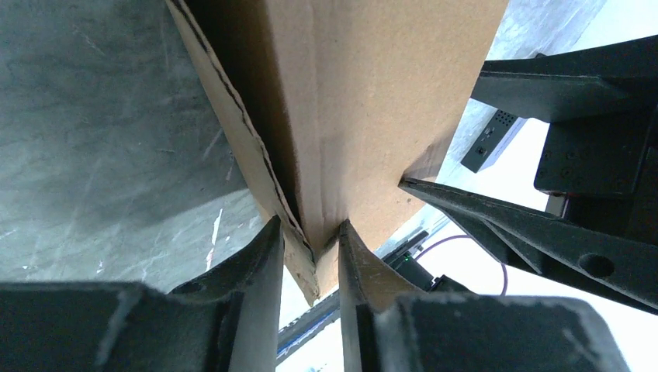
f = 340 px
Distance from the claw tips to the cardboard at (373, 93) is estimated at 7.3 cm.
